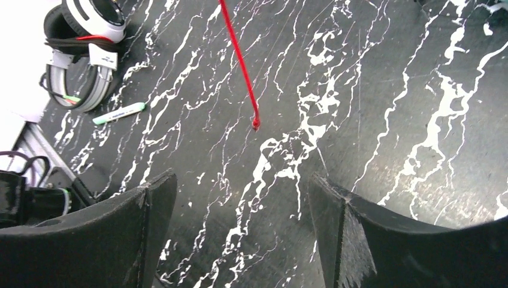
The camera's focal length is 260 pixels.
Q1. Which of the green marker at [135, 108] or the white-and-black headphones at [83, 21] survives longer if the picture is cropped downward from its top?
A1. the green marker

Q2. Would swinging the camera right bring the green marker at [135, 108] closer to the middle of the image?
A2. no

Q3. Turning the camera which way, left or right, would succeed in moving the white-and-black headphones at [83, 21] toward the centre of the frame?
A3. left

